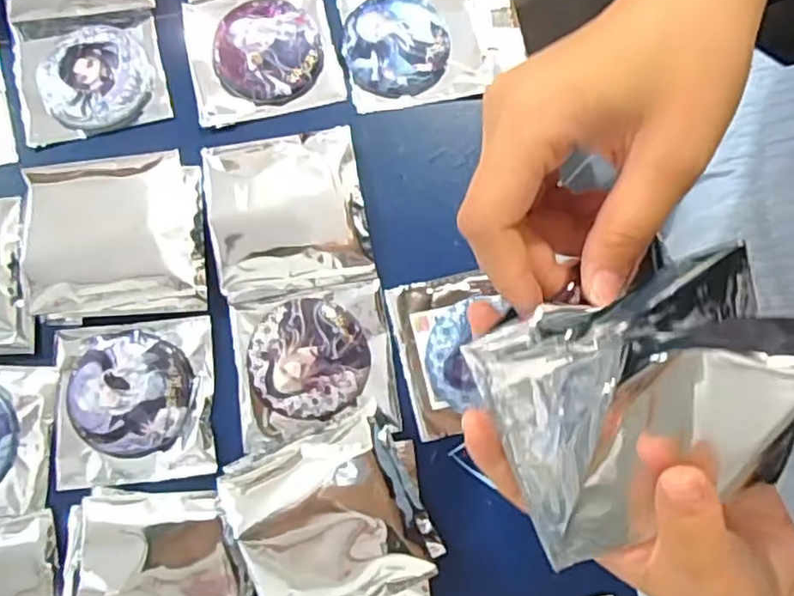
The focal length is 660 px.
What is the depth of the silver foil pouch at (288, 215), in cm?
41.8
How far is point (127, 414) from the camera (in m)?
0.396
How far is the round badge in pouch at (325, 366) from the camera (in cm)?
40.3
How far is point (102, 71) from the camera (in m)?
0.442
